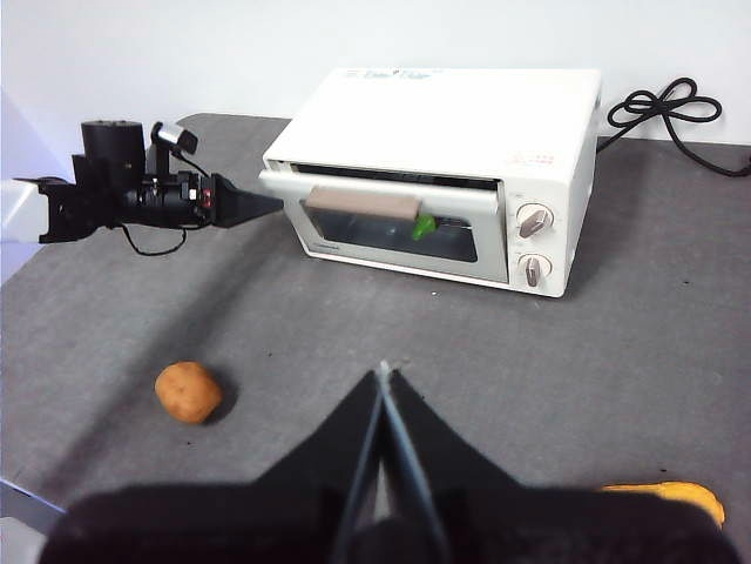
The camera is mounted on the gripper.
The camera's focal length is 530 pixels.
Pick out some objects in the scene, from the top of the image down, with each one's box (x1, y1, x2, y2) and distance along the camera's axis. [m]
white toaster oven: [261, 69, 600, 296]; 0.538 m
black power cord: [596, 78, 751, 177]; 0.766 m

